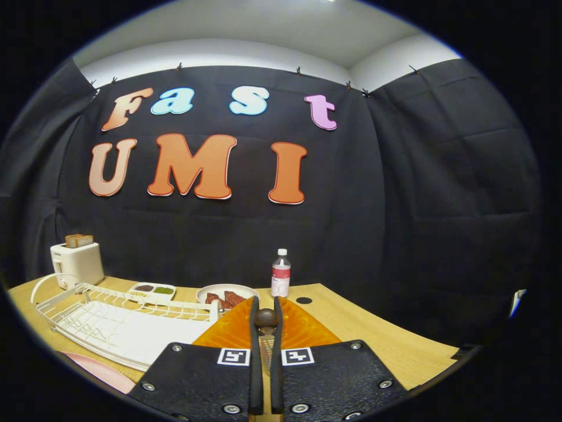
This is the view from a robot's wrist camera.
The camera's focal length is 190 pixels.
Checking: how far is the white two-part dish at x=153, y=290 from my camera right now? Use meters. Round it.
0.46 meters.
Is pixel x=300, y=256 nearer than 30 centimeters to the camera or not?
No.
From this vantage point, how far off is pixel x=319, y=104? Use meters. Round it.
0.86 meters.
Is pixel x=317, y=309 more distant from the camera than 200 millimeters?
Yes.
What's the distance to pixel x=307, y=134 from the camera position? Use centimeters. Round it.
82 centimeters.
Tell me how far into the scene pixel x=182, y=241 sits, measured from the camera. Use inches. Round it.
25 inches.
